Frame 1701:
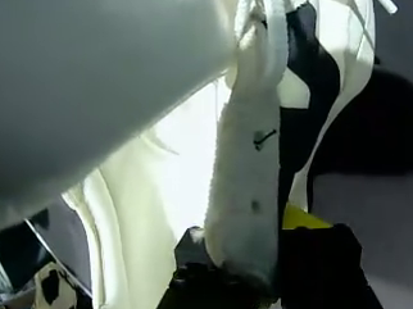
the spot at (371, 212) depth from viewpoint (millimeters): 147
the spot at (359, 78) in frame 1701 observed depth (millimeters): 127
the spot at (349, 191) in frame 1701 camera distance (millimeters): 152
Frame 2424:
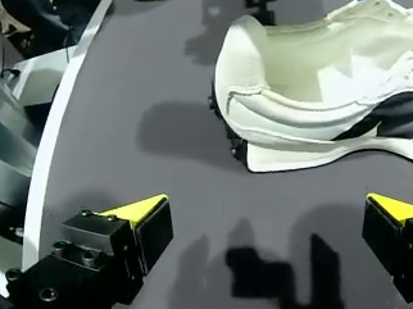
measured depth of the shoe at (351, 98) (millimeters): 141
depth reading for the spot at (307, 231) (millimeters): 206
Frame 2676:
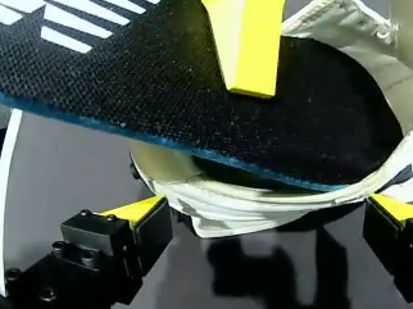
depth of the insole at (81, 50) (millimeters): 52
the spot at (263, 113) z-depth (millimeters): 83
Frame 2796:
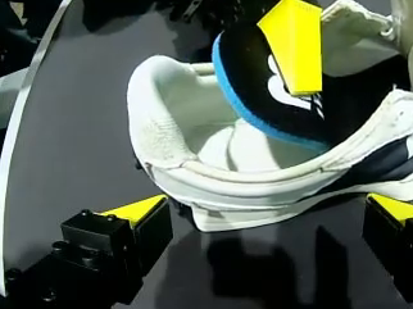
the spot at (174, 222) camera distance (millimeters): 208
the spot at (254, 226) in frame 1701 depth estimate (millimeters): 79
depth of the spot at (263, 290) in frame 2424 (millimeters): 197
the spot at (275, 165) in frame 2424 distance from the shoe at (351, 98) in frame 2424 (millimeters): 97
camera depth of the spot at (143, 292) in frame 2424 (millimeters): 221
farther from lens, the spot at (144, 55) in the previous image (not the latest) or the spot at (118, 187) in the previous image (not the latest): spot at (118, 187) in the previous image (not the latest)
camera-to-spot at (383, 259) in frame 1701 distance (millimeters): 148
